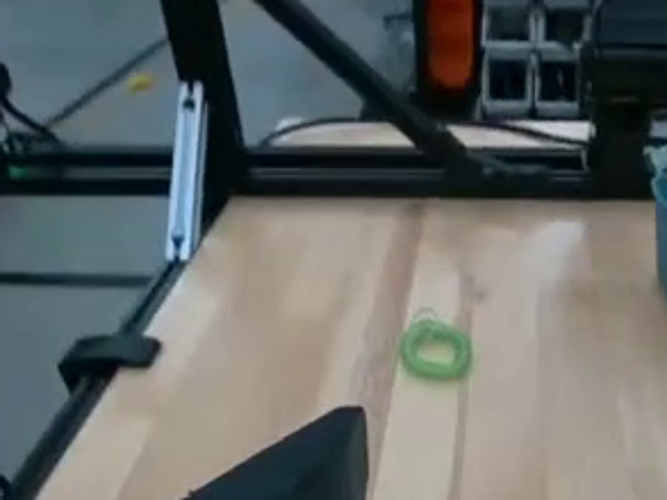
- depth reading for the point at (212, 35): 656 millimetres
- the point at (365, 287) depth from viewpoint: 571 millimetres
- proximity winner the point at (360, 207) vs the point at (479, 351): the point at (479, 351)
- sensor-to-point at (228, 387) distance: 493 millimetres
